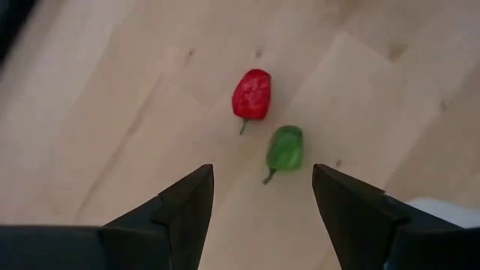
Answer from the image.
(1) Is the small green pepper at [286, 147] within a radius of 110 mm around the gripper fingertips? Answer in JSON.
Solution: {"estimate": true}
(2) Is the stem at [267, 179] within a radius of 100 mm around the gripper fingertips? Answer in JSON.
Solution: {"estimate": true}
